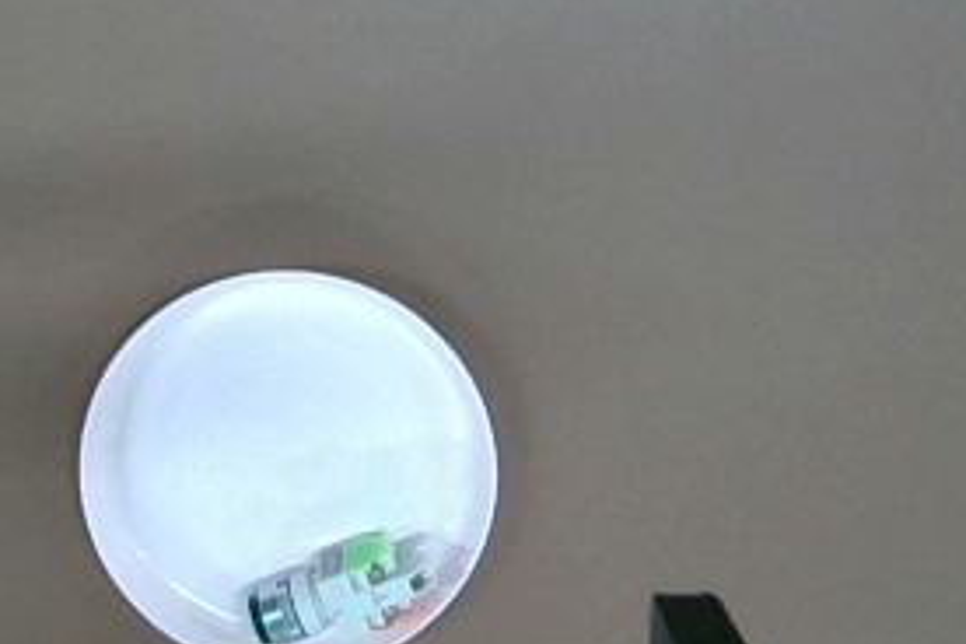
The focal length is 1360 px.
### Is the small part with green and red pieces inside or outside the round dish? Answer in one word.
Inside

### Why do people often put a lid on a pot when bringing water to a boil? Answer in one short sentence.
A lid traps heat, so the water boils faster.

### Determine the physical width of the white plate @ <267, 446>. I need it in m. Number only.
0.180

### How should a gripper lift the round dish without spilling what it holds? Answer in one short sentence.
Grip it by the rim and keep it level while lifting slowly.

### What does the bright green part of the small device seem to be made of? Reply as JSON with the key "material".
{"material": "plastic"}

